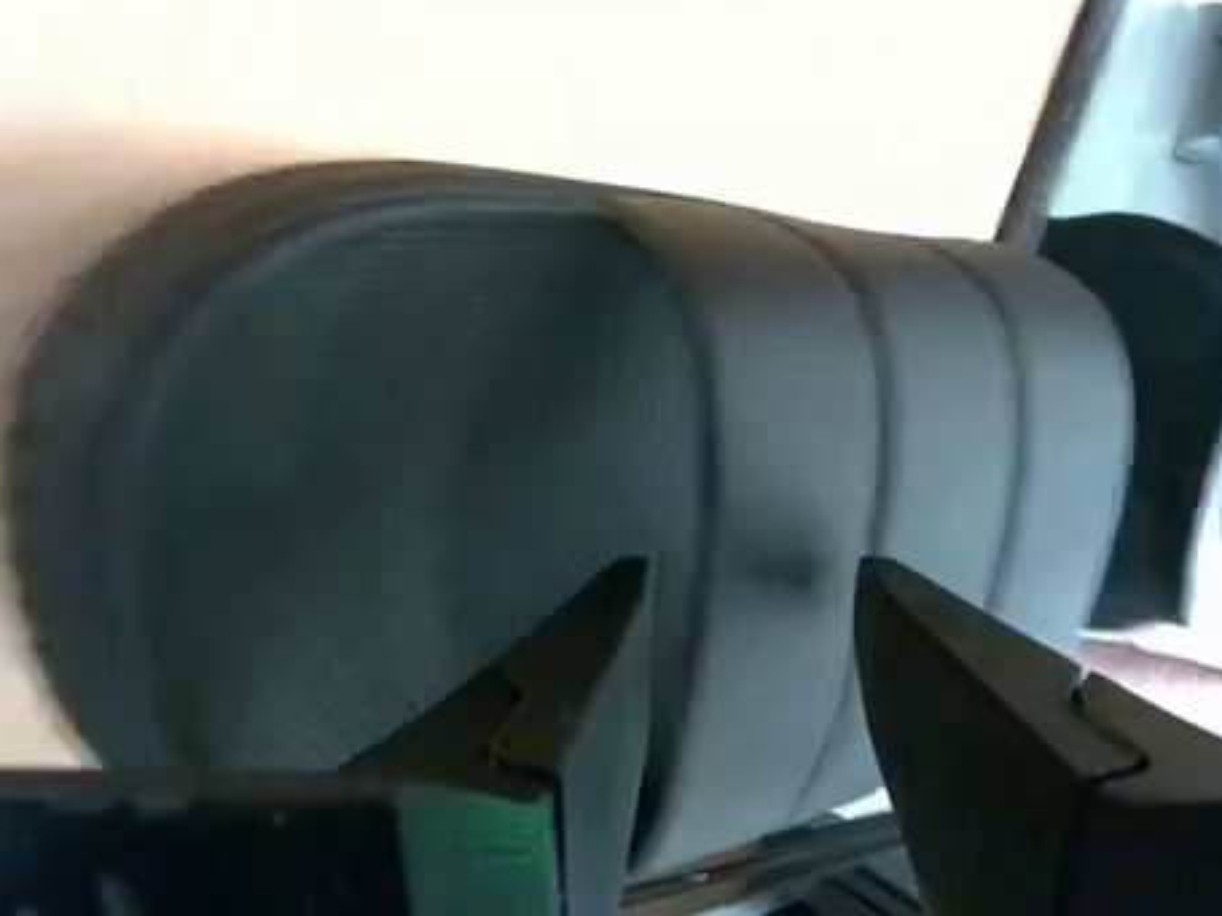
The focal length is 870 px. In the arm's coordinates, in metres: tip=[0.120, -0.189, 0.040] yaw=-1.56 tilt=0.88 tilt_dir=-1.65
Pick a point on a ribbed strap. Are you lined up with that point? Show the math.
Ribbed strap: pixel (801, 406)
Where the gripper would land if it went straight down: (718, 588)
Error right in the image ≈ 0.017 m
Error up in the image ≈ 0.019 m
Image right, in the arm's axes = (cos(yaw), sin(yaw)) = (cos(-1.56), sin(-1.56)) = (0.011, -1.000)
Image up, in the arm's axes = (-sin(yaw), cos(yaw)) = (1.000, 0.011)
Move = error right × image right + error up × image up = 0.017 × (0.011, -1.000) + 0.019 × (1.000, 0.011) = (0.019, -0.017) m
Goal = tip + move = (0.120, -0.189) + (0.019, -0.017) = (0.139, -0.206) m
Distance to move = √(0.019² + (-0.017)²) = 0.025 m
Lined up (within 0.02 m)? 0.025 ≥ 0.02, so no
